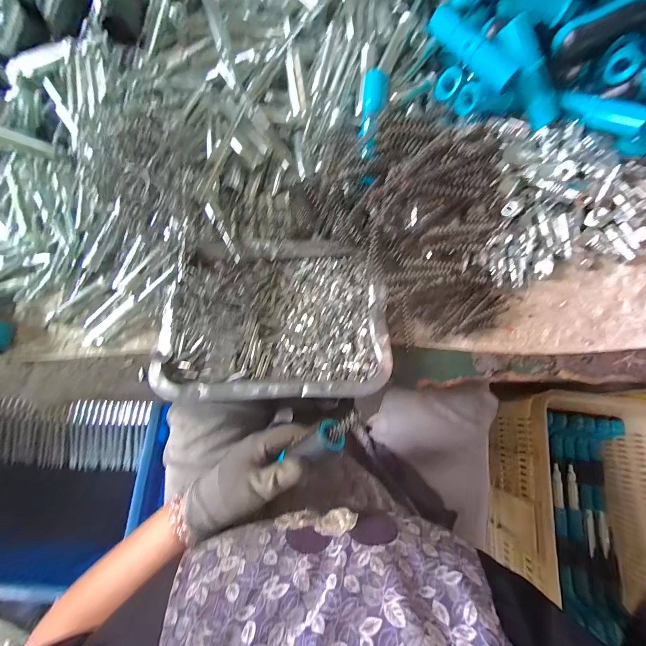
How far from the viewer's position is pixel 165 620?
8.66 inches

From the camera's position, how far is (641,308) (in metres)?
0.367

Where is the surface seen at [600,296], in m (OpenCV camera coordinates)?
(0.342, -0.034, 0.372)

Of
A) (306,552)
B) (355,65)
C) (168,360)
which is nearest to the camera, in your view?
(306,552)

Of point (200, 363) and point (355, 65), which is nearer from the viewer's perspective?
point (200, 363)

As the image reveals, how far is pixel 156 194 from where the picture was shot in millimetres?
361

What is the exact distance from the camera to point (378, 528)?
0.271 m

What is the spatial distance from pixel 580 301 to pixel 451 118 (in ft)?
0.916

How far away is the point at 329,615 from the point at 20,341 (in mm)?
420

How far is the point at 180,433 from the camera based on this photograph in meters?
0.442

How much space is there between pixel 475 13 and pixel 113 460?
862mm

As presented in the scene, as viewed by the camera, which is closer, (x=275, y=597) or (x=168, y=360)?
(x=275, y=597)

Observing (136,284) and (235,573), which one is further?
(136,284)

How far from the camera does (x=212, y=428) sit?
440 mm

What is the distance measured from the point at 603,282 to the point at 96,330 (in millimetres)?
616

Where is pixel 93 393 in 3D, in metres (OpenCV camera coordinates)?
(-0.265, 0.080, 0.352)

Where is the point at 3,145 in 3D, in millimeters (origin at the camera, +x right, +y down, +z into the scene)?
(-414, -231, 390)

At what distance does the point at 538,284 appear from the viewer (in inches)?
14.89

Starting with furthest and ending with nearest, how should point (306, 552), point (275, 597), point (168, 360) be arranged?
point (168, 360) → point (306, 552) → point (275, 597)

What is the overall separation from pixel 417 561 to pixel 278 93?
0.540 metres

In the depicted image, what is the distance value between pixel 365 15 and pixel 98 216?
41.0 centimetres

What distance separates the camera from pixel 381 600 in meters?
0.217

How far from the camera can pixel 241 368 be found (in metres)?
0.340
